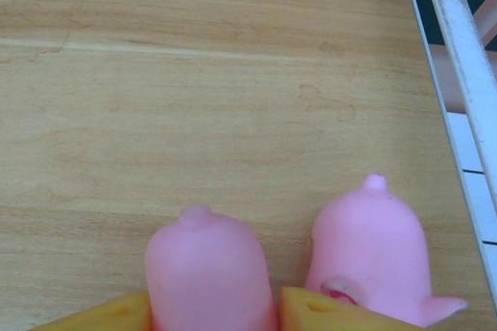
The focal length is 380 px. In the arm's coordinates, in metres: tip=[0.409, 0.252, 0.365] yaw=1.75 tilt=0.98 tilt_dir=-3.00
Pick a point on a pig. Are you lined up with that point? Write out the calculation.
Pig: pixel (207, 304)
Spot straight below the gripper: (217, 308)
Gap right in the picture ≈ -0.003 m
Gap up in the picture ≈ -0.001 m
Picture right, in the arm's axes = (cos(yaw), sin(yaw)) = (cos(1.75), sin(1.75)) = (-0.178, 0.984)
Picture up, in the arm's axes = (-sin(yaw), cos(yaw)) = (-0.984, -0.178)
Move = gap right × picture right + gap up × picture up = -0.003 × (-0.178, 0.984) + (-0.001) × (-0.984, -0.178) = (0.002, -0.003) m
Goal = tip + move = (0.409, 0.252) + (0.002, -0.003) = (0.411, 0.249) m
Distance to move = √(0.002² + (-0.003)²) = 0.004 m
Lined up (within 0.02 m)? 0.004 < 0.02, so yes
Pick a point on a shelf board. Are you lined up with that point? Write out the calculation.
Shelf board: pixel (142, 107)
Spot straight below the gripper: (217, 308)
Gap right in the picture ≈ -0.025 m
Gap up in the picture ≈ 0.074 m
Picture right, in the arm's axes = (cos(yaw), sin(yaw)) = (cos(1.75), sin(1.75)) = (-0.178, 0.984)
Picture up, in the arm's axes = (-sin(yaw), cos(yaw)) = (-0.984, -0.178)
Move = gap right × picture right + gap up × picture up = -0.025 × (-0.178, 0.984) + 0.074 × (-0.984, -0.178) = (-0.068, -0.038) m
Goal = tip + move = (0.409, 0.252) + (-0.068, -0.038) = (0.341, 0.214) m
Distance to move = √((-0.068)² + (-0.038)²) = 0.078 m
Lined up (within 0.02 m)? 0.078 ≥ 0.02, so no
